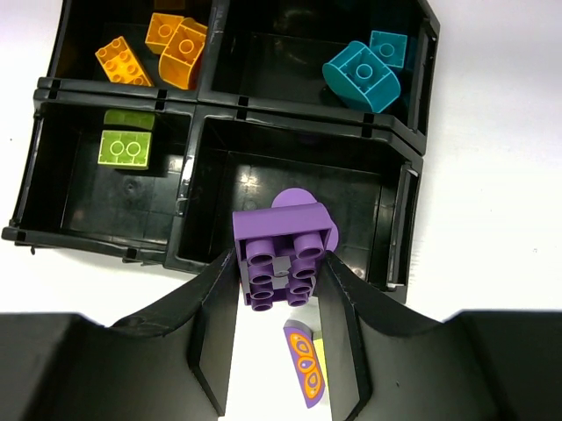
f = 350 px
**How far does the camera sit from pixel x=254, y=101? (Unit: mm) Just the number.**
244

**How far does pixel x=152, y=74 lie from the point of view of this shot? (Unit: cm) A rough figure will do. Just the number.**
35

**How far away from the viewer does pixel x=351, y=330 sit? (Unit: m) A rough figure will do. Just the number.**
0.07

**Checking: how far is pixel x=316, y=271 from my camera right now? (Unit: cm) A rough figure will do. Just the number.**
13

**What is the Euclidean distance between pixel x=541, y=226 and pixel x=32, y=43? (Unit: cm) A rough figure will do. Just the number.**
53

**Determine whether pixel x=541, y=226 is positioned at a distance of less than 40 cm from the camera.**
Yes.

